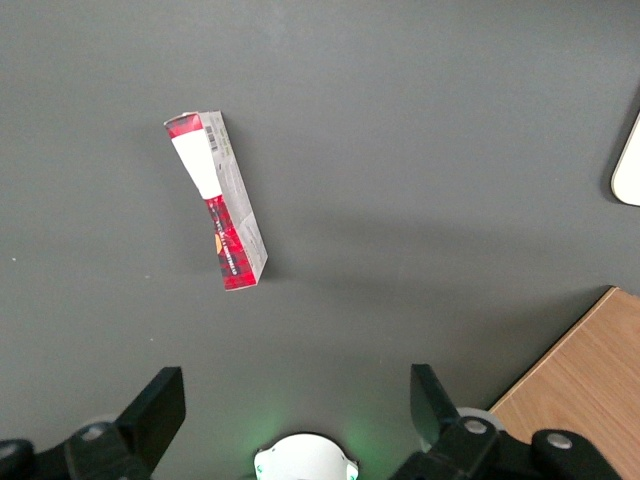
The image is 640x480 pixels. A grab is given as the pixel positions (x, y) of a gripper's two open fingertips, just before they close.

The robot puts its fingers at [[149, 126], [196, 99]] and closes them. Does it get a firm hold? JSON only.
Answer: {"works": false, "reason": "slips"}

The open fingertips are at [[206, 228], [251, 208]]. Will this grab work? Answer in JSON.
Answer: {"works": true}

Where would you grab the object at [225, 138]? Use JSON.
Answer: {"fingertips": [[197, 209], [248, 191]]}

